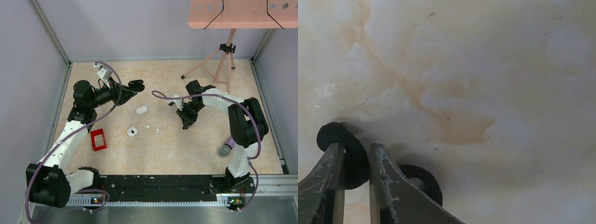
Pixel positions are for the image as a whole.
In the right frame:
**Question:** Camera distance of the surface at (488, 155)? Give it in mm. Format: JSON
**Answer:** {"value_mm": 156}

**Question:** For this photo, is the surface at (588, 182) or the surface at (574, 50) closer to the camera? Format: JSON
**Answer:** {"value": "surface at (574, 50)"}

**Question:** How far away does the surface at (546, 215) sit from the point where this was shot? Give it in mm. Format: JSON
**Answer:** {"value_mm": 165}

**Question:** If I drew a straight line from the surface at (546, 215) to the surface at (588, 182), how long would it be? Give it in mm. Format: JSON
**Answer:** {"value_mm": 21}

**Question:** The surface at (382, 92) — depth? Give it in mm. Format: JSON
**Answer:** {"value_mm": 148}

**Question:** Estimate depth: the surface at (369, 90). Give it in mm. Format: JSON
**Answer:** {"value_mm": 148}

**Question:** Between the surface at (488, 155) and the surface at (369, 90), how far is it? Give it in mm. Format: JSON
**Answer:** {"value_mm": 51}

